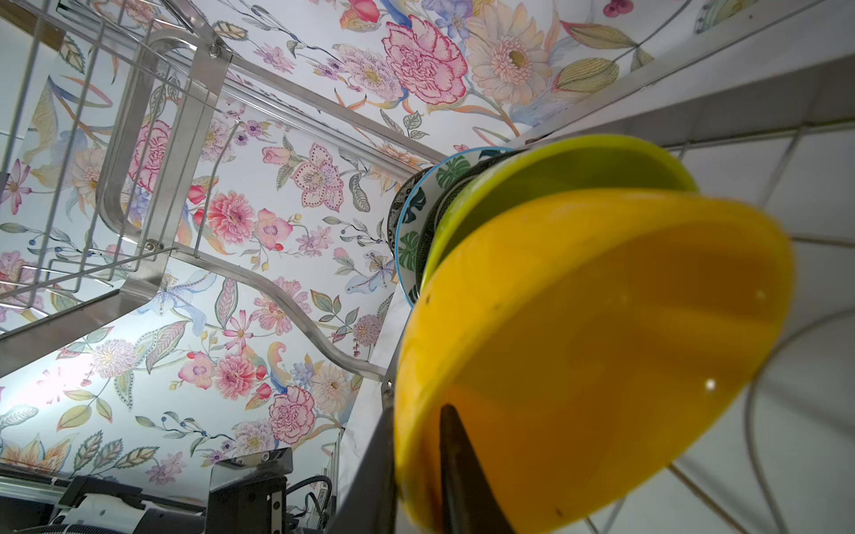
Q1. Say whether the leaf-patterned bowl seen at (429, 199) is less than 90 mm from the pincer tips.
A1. no

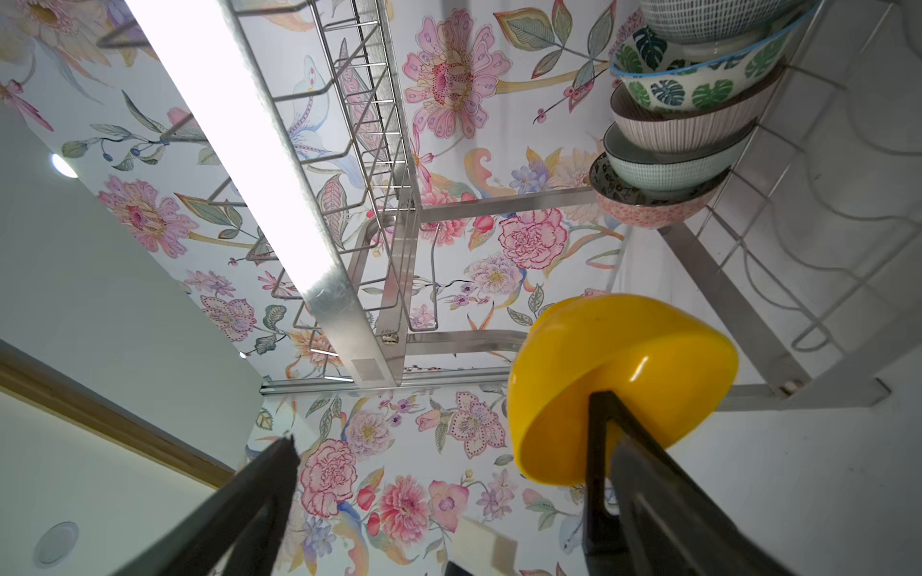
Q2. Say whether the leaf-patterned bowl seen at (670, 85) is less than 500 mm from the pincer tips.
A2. yes

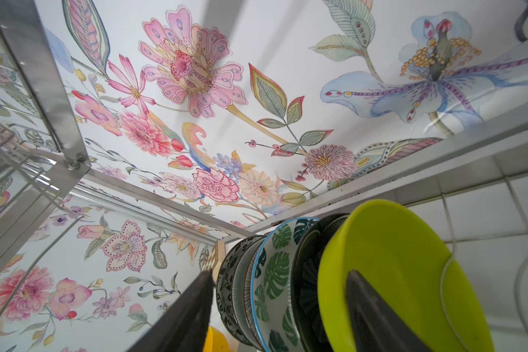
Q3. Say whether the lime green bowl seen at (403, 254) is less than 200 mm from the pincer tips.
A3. yes

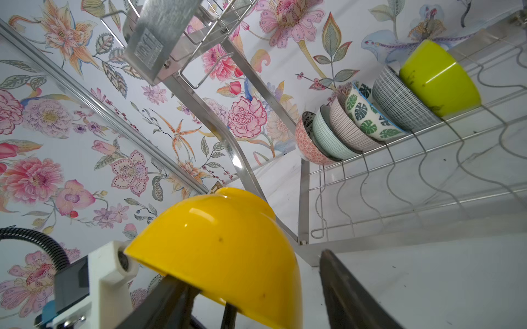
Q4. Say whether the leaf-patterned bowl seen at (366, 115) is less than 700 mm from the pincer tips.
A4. yes

